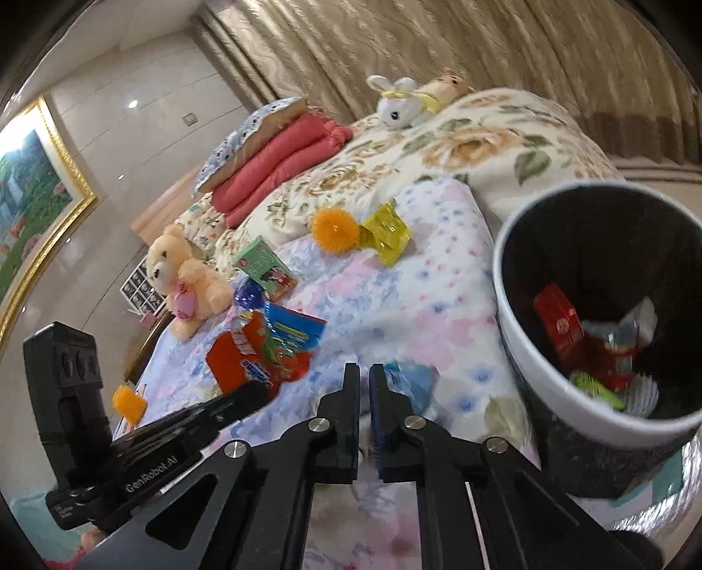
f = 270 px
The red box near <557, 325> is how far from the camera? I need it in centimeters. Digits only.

17.4

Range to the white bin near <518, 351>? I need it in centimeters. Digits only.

11.8

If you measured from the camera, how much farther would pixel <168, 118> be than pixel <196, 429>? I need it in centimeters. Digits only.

98.4

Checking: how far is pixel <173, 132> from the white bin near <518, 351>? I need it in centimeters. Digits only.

193.2

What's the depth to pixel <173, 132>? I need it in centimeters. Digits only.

114.5

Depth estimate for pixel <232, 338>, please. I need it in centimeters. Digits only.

15.5

